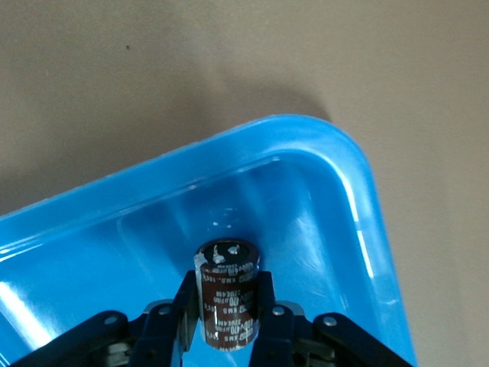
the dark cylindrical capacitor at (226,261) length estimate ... 5.2 centimeters
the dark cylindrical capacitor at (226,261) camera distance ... 13.1 centimeters
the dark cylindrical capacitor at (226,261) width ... 2.5 centimeters
